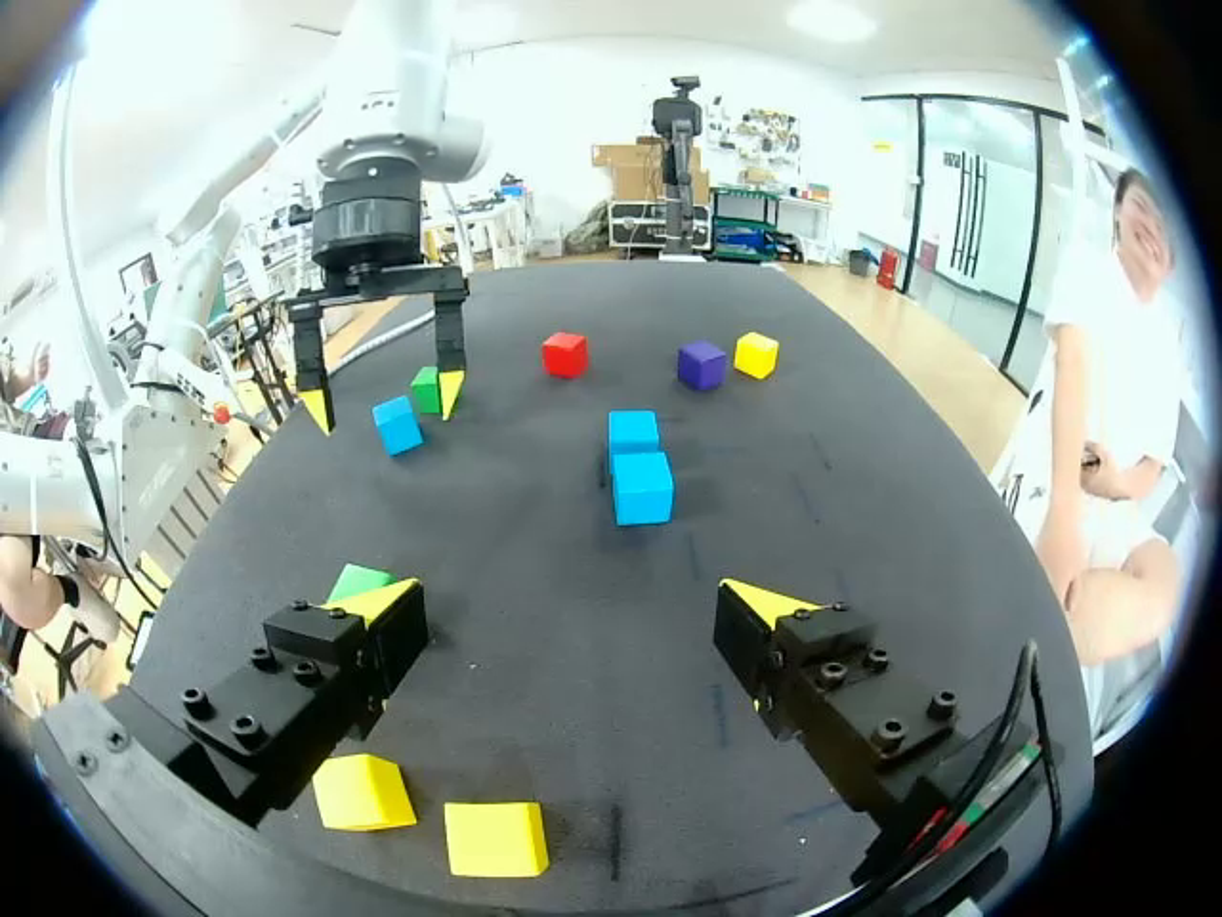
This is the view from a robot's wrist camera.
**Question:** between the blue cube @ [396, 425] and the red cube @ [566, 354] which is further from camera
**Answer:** the red cube

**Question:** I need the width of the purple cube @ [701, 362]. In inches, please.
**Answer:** 1.6 in

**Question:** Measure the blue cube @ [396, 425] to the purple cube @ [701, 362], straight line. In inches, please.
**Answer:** 9.6 in

